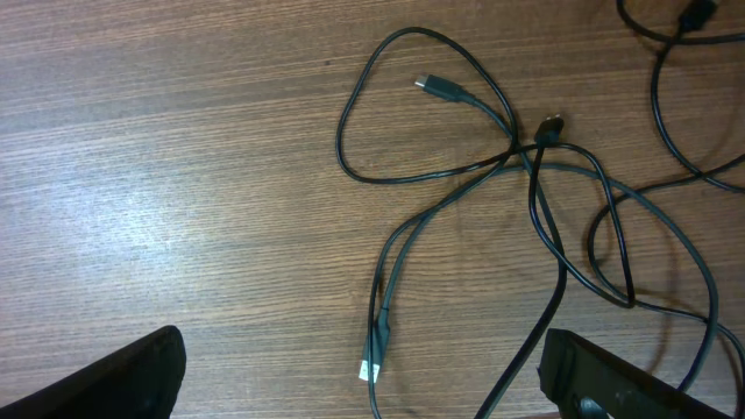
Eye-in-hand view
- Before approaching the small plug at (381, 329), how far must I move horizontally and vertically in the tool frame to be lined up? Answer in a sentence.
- You'd move 0.7cm to the right and 10.6cm down.
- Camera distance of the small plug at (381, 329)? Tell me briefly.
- Maybe 25.0cm.
